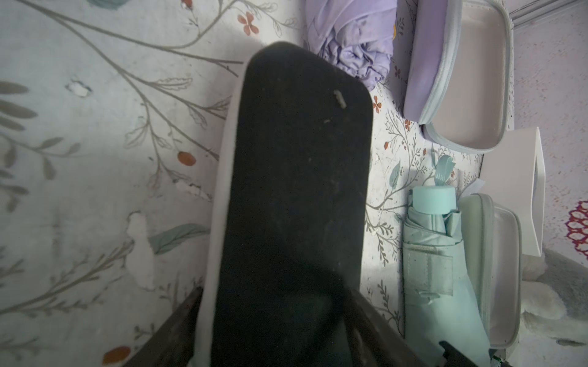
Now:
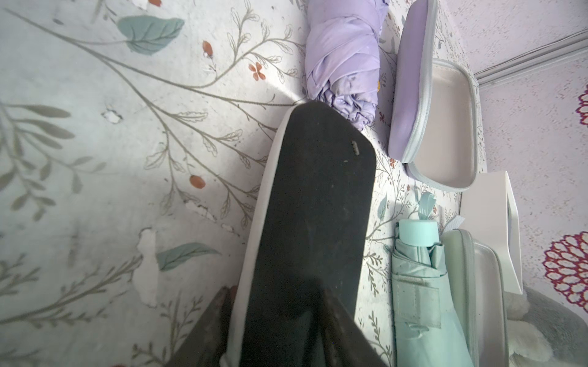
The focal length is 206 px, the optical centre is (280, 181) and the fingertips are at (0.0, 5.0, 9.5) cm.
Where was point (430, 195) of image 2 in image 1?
[449, 159]
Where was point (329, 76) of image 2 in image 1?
[333, 22]
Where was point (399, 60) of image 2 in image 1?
[420, 2]
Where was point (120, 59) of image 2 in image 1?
[78, 17]
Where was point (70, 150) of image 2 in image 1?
[34, 131]
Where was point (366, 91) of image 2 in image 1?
[379, 39]
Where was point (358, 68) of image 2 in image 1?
[369, 8]
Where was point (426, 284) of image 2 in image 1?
[439, 253]
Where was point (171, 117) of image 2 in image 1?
[150, 86]
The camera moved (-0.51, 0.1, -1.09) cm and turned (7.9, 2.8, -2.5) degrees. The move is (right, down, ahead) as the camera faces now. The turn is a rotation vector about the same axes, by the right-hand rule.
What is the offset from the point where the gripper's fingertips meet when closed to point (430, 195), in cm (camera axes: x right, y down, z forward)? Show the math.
Match in image 1: (449, 159)
Lens distortion: small
Corrected for the turn = (449, 159) rotated by (-7.9, -2.8, 2.5) degrees = (433, 195)
Disparity in x = 433 - 430 = 3 px, too small to triangulate
Depth ≈ 24.6 cm
Right of the camera ≈ 18.2 cm
Down from the camera ≈ 1.6 cm
Offset = (right, down, depth) - fingertips = (18.2, 1.6, 24.6) - (0.0, 5.0, 9.5) = (18.2, -3.4, 15.1) cm
If I closed now, would that point be between the fingertips? no
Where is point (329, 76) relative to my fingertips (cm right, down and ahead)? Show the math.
Match in image 1: (333, 22)
Lens distortion: small
Corrected for the turn = (333, 22) rotated by (-7.9, -2.8, 2.5) degrees = (324, 67)
Disparity in y = 67 - 76 = -9 px, too small to triangulate
Depth ≈ 13.1 cm
Right of the camera ≈ 3.1 cm
Down from the camera ≈ -6.3 cm
Offset = (right, down, depth) - fingertips = (3.1, -6.3, 13.1) - (0.0, 5.0, 9.5) = (3.1, -11.3, 3.6) cm
If I closed now, would that point be between the fingertips? no
